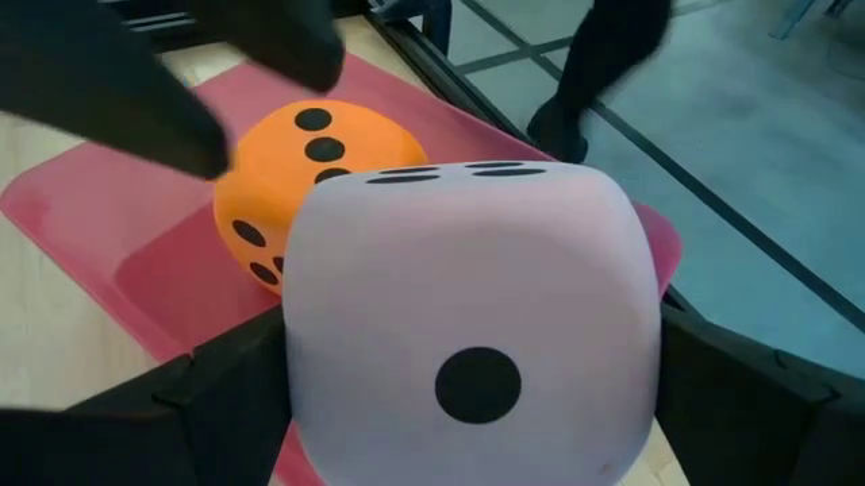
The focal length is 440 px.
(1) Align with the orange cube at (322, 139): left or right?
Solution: Left
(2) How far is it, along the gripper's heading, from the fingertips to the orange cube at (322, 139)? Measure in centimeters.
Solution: 10 cm
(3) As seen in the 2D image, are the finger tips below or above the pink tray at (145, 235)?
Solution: Below
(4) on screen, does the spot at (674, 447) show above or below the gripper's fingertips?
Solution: Below
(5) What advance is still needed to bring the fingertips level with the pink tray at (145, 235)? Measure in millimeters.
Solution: 147 mm
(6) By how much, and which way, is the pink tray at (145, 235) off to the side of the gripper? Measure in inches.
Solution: Left: 7 in
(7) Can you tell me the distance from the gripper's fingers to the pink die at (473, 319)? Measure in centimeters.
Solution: 3 cm
